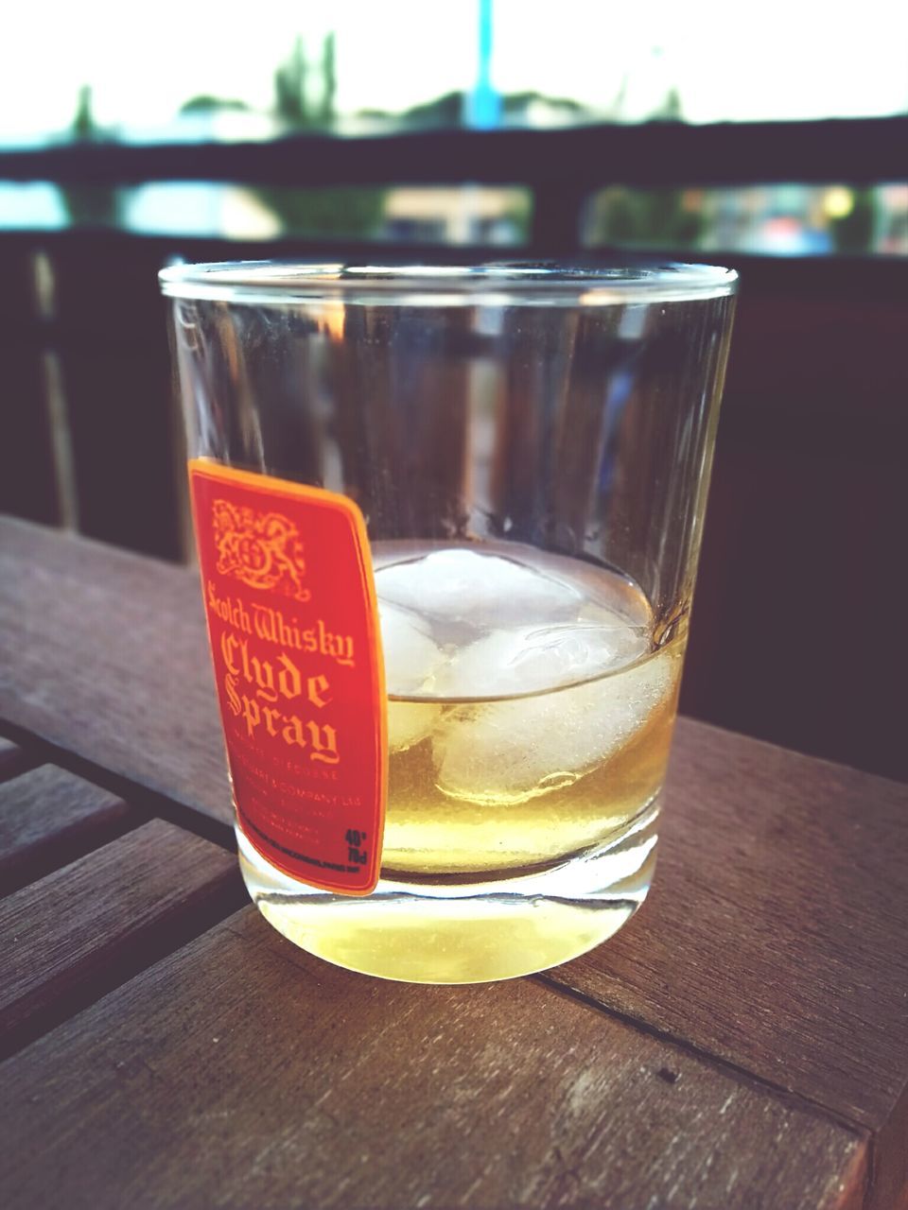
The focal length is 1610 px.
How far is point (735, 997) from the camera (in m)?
0.241
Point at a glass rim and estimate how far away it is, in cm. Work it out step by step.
Position in the image: (448, 281)
Opposite edges: (163, 281), (734, 281)
Span in pixels = 734 - 163 = 571 px
Real span ~ 7.8 cm
Depth = focal length * real span / span in pixels = 1610 * 7.8 / 571 = 22.0 cm
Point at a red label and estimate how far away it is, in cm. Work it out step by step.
Position in the image: (294, 669)
Opposite edges: (262, 476), (334, 890)
Span in pixels = sqrt((334 - 262)**2 + (890 - 476)**2) = 420 px
Real span ~ 5.9 cm
Depth = focal length * real span / span in pixels = 1610 * 5.9 / 420 = 22.6 cm
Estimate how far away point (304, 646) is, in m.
0.222
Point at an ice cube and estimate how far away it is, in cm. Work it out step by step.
Position in the image: (546, 734)
Opposite edges: (437, 777), (674, 682)
Span in pixels = sqrt((674 - 437)**2 + (777 - 682)**2) = 255 px
Real span ~ 3.7 cm
Depth = focal length * real span / span in pixels = 1610 * 3.7 / 255 = 23.4 cm
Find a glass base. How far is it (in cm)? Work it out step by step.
Position in the image: (466, 912)
Opposite edges: (270, 924), (644, 898)
Span in pixels = sqrt((644 - 270)**2 + (924 - 898)**2) = 375 px
Real span ~ 5.6 cm
Depth = focal length * real span / span in pixels = 1610 * 5.6 / 375 = 24.0 cm
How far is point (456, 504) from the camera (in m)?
0.296
